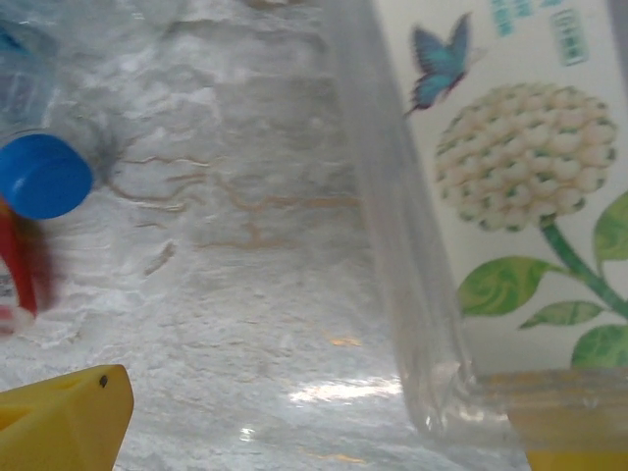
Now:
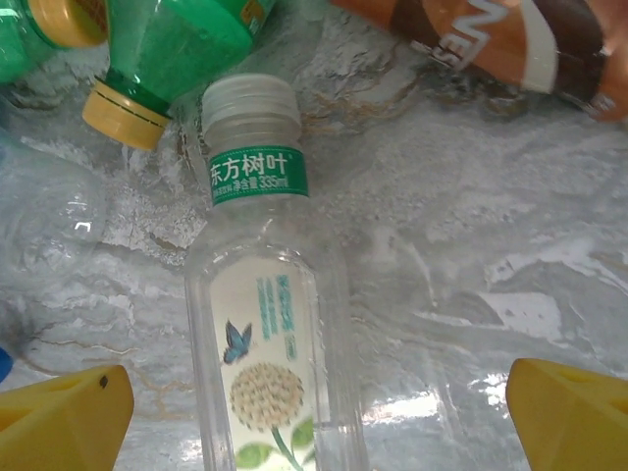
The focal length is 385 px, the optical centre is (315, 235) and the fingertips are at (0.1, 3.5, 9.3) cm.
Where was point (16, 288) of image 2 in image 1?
[98, 101]
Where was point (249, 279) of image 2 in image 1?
out of view
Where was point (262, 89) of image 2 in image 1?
out of view
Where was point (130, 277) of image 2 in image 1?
[215, 61]
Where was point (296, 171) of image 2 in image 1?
out of view
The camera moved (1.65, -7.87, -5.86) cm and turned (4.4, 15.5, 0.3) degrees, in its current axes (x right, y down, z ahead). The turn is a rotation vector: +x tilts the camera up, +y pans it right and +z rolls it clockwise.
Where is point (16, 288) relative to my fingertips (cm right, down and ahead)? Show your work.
In image 1: (98, 101)
Lens distortion: small
Without the rotation = (98, 101) rotated by (-4.4, -15.5, -0.3) degrees = (-60, 109)
Shift in y = 109 - 288 = -179 px
Pixels from centre = 109 - 235 = -126 px
Depth = (focal length · move down - pixels from centre · move ahead) / shift = (385 · (-7.87) - (-126) · (-5.86)) / (-179) = (-3029.95 - 738.36) / (-179) = -3768.31 / (-179) = 21.1 cm
Right of the camera ≈ -16.6 cm
Down from the camera ≈ 3.0 cm
Offset = (right, down, depth) - fingertips = (-16.6, 3.0, 21.1) - (0.1, 3.5, 9.3) = (-16.7, -0.5, 11.8) cm
Would the fingertips close on that exact spot? no
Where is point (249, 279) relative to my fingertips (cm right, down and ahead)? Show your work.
In image 1: out of view, so can't triangulate
Depth by eye ≈ 12.3 cm
Right of the camera = (x - centre x) · depth / focal length = (249 - 315) · 12.3 / 385 = -2.1 cm
Down from the camera = (y - centre y) · depth / focal length = (279 - 235) · 12.3 / 385 = 1.4 cm
Offset = (right, down, depth) - fingertips = (-2.1, 1.4, 12.3) - (0.1, 3.5, 9.3) = (-2.2, -2.1, 3.0) cm
Would the fingertips close on that exact spot? no
